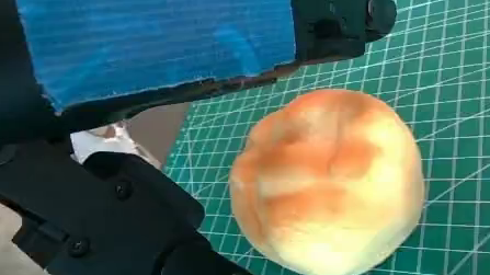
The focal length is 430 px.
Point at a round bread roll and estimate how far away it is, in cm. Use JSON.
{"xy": [327, 176], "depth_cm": 14.5}
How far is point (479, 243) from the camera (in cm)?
15.2
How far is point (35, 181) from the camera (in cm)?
7.2
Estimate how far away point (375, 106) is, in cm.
15.9
